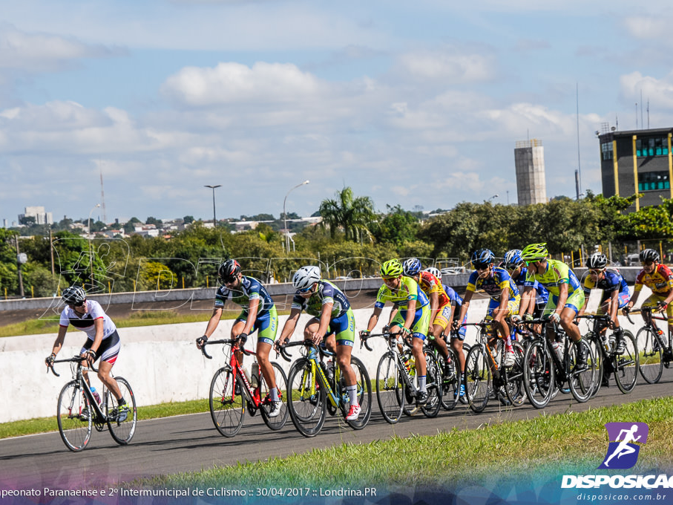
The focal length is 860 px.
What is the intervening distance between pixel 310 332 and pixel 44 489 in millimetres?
4012

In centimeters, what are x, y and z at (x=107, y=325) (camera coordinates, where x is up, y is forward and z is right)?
(-94, 1096, -294)

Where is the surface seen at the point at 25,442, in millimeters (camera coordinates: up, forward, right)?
(-2710, 12203, -4443)

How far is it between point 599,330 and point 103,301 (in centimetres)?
4234

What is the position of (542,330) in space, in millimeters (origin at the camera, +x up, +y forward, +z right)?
(-1157, 12724, 3036)

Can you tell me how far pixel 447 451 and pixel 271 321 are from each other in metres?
3.61

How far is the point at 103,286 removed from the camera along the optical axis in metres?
51.7

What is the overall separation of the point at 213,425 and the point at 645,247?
42.7 m

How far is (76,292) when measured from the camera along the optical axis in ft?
33.5

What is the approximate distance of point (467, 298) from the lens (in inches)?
499

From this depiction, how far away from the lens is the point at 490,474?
7007 millimetres

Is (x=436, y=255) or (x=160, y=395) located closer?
(x=160, y=395)

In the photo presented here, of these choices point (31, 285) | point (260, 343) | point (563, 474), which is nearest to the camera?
point (563, 474)

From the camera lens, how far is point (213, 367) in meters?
18.0

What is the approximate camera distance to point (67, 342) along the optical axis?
1118 inches

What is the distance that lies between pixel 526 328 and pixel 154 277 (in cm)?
4704

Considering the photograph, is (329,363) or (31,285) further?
(31,285)

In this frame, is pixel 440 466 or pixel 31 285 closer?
pixel 440 466

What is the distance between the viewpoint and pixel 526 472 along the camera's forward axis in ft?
23.1

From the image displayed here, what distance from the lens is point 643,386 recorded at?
48.2 feet

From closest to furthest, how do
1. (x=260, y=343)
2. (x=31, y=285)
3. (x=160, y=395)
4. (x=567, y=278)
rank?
1. (x=260, y=343)
2. (x=567, y=278)
3. (x=160, y=395)
4. (x=31, y=285)

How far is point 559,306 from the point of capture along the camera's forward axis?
40.7 feet

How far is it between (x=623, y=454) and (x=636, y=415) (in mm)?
2348
